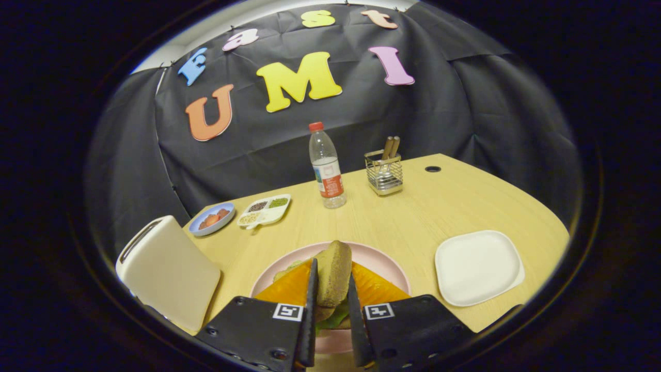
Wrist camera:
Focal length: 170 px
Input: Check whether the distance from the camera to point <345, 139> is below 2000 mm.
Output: Yes.
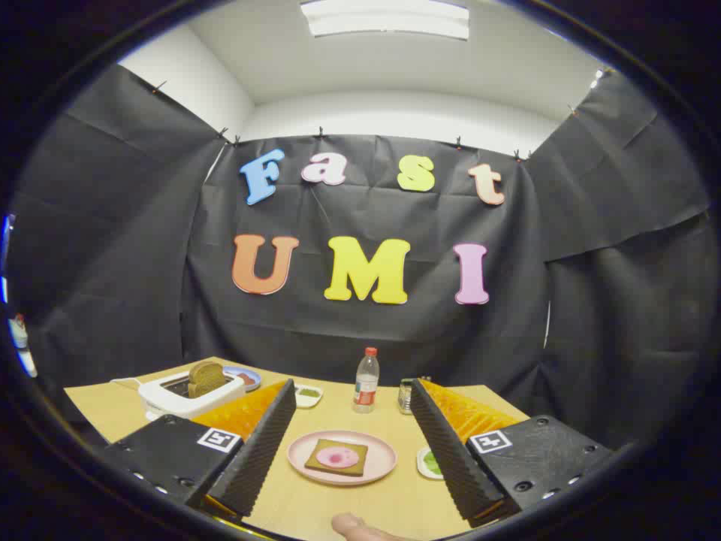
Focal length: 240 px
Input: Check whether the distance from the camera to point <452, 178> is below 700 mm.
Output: No.
